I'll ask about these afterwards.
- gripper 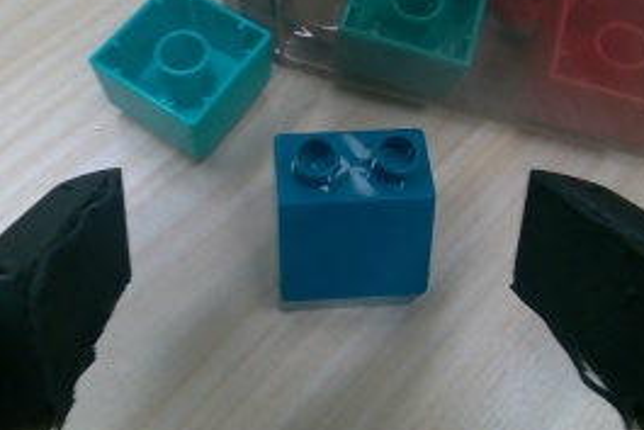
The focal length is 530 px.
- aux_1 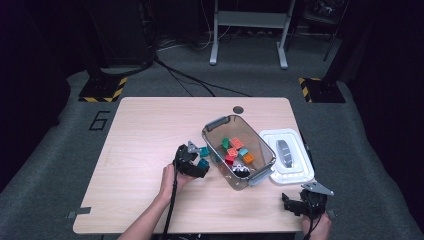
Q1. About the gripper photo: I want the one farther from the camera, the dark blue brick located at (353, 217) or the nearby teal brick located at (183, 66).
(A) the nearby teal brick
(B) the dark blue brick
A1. (A) the nearby teal brick

